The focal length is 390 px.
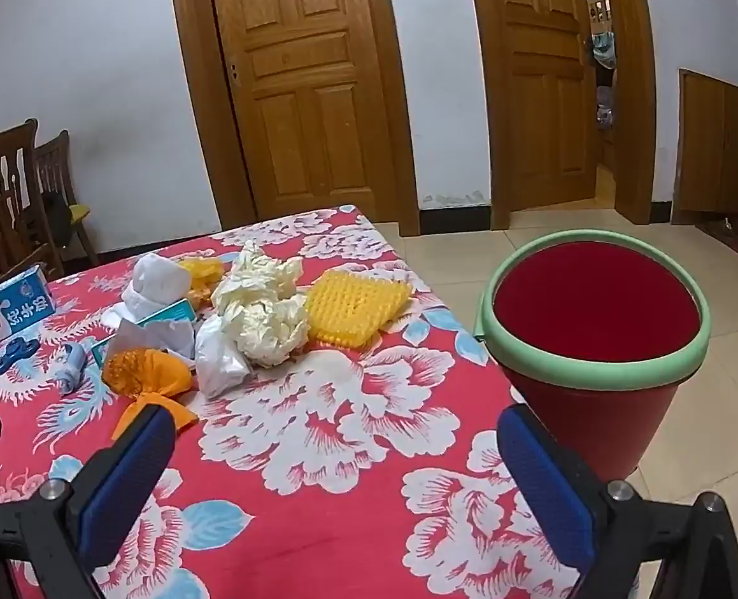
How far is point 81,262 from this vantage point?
1934 millimetres

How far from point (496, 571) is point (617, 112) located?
8.014ft

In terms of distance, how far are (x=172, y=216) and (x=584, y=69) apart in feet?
8.14

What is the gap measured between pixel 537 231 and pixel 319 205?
114.2cm

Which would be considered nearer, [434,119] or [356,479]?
[356,479]

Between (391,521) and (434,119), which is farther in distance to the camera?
(434,119)

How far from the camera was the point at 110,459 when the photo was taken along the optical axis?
7.1 cm

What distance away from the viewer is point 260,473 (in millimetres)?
191

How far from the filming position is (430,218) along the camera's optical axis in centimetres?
182.0

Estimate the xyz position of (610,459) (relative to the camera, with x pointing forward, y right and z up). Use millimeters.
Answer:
(321, 251, -162)

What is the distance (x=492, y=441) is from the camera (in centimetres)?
19.2

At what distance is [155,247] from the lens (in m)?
1.94

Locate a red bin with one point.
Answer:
[598, 357]

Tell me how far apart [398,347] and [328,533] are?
143mm

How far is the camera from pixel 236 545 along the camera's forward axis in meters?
0.15

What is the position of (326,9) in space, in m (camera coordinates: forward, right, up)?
(1.504, -0.169, 1.401)

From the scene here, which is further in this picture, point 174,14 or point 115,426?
point 174,14

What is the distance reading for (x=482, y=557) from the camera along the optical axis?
0.14 metres
